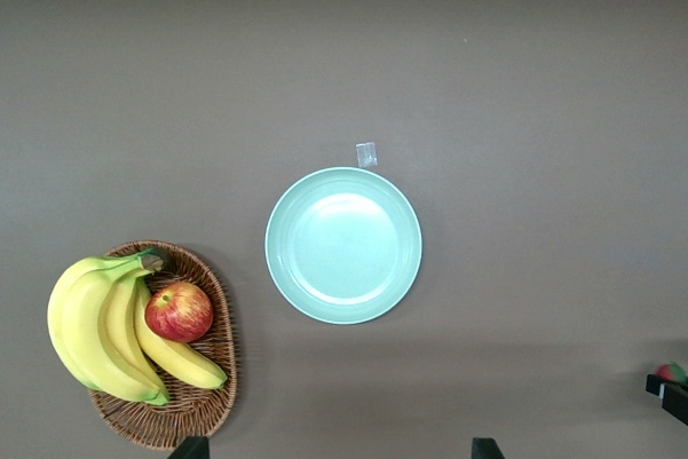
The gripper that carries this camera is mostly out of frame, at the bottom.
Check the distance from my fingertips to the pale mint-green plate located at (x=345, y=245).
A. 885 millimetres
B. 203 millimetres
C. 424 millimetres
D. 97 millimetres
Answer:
C. 424 millimetres
